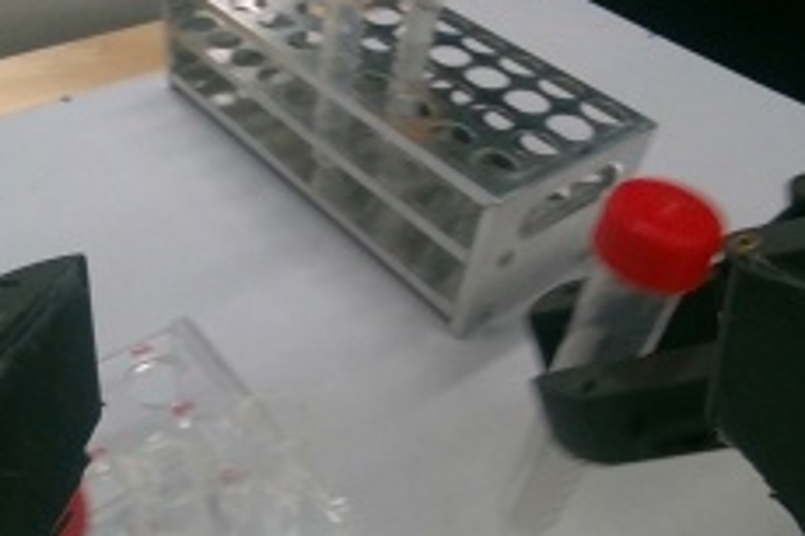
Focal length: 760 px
> What does the red cap located at x=656, y=236 measure across, in cm?
~1.8 cm
